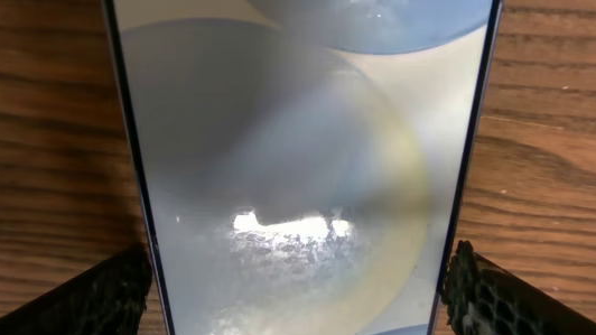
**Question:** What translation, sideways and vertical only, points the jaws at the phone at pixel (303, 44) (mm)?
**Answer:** For a straight-on approach to the phone, shift the end effector 1 mm to the right and 57 mm up.

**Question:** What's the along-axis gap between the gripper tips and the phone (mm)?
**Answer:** Along where the gripper points, the separation between its tips and the phone is 5 mm.

